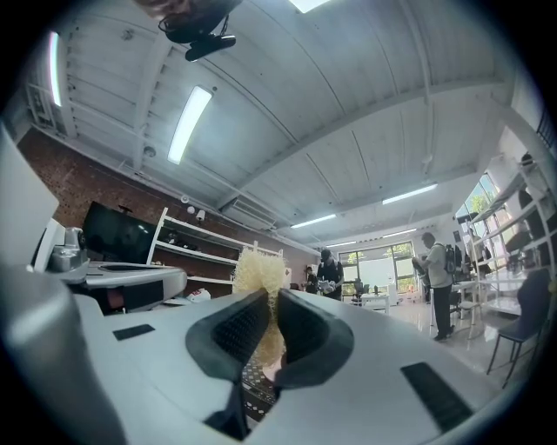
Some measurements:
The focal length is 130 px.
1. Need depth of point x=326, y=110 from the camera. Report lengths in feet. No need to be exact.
I'd estimate 4 ft.
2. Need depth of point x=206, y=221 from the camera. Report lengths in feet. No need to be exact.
I'd estimate 9 ft.
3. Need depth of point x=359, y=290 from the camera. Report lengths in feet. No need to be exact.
I'd estimate 15 ft.
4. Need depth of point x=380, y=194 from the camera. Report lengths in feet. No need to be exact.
I'd estimate 8 ft.
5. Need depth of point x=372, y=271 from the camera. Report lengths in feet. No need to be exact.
I'd estimate 15 ft.
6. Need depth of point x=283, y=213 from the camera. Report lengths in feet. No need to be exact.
I'd estimate 12 ft.
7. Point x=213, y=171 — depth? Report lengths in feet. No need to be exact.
About 7 ft from the camera.
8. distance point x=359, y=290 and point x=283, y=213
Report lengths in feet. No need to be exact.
It comes to 15 ft.
